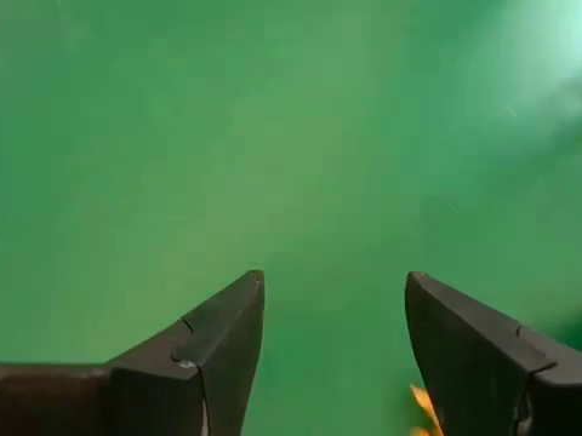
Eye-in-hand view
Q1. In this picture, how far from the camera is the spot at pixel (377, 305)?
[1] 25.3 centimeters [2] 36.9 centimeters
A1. 1

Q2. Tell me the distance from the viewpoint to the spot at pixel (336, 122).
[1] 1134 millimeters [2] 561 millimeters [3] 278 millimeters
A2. 3

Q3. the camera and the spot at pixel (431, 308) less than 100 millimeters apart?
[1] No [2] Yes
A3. 2

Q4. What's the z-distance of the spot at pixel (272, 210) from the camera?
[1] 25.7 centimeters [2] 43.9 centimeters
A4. 1

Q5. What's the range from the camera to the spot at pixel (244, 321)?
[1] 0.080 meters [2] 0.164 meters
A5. 1

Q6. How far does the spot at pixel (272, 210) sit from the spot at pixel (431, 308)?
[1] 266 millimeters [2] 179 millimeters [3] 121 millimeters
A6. 2

